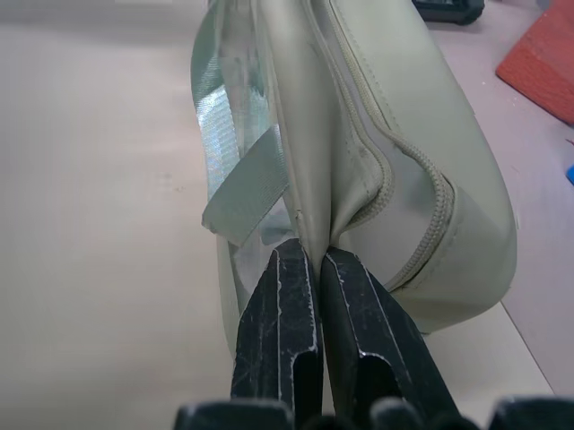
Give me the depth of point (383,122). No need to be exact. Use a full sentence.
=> From the look of it, point (383,122) is 11 centimeters from the camera.
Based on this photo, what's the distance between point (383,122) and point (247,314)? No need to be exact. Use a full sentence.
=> The vector from point (383,122) to point (247,314) has a length of 8 centimeters.
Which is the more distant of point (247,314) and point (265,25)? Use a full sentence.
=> When point (247,314) and point (265,25) are compared by camera distance, the farther is point (265,25).
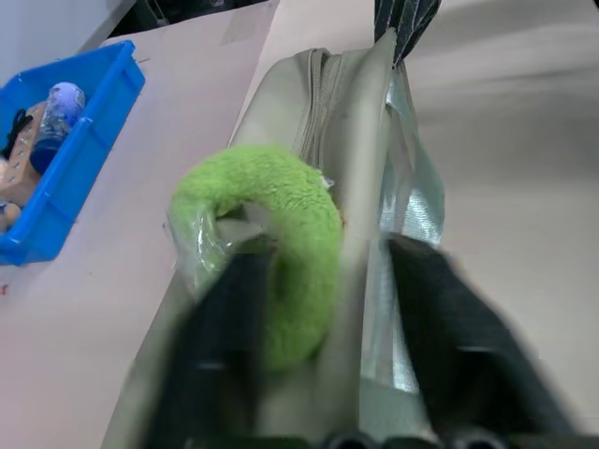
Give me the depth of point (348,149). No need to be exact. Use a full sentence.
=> From the look of it, point (348,149) is 13 centimeters from the camera.
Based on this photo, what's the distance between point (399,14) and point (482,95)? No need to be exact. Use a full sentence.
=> The vector from point (399,14) to point (482,95) has a length of 21 centimeters.
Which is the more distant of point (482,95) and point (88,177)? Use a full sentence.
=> When point (482,95) and point (88,177) are compared by camera distance, the farther is point (88,177).
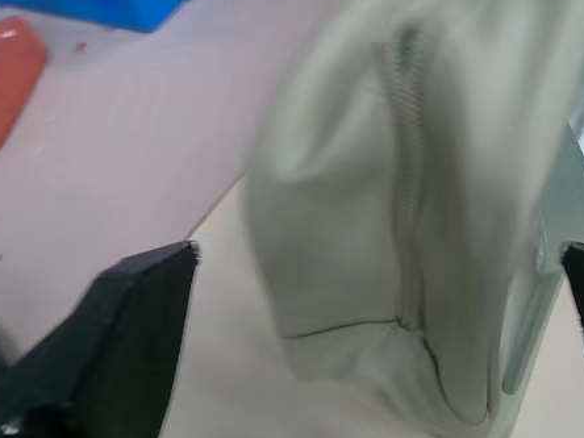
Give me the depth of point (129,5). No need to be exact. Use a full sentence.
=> From the look of it, point (129,5) is 43 centimeters from the camera.
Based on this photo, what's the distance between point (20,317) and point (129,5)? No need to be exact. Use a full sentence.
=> The vector from point (20,317) to point (129,5) has a length of 26 centimeters.
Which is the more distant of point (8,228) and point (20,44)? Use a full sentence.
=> When point (8,228) and point (20,44) are compared by camera distance, the farther is point (20,44).
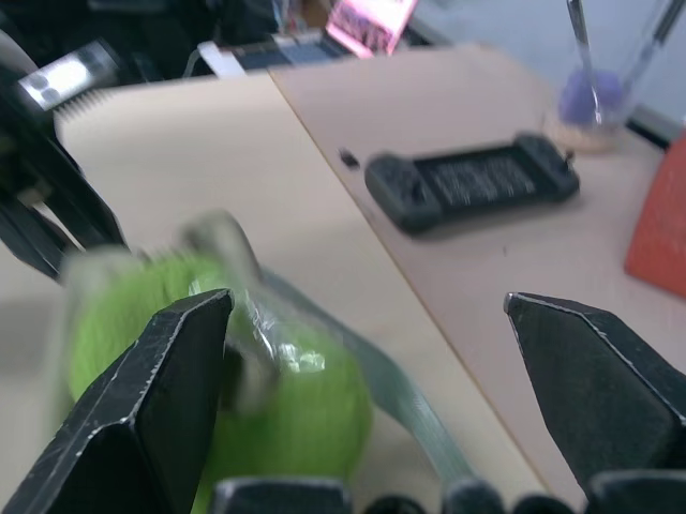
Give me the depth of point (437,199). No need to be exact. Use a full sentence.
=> From the look of it, point (437,199) is 39 centimeters from the camera.
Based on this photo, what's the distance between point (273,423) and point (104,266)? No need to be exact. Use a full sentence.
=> The vector from point (273,423) to point (104,266) has a length of 8 centimeters.
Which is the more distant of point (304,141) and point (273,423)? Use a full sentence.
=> When point (304,141) and point (273,423) are compared by camera distance, the farther is point (304,141).
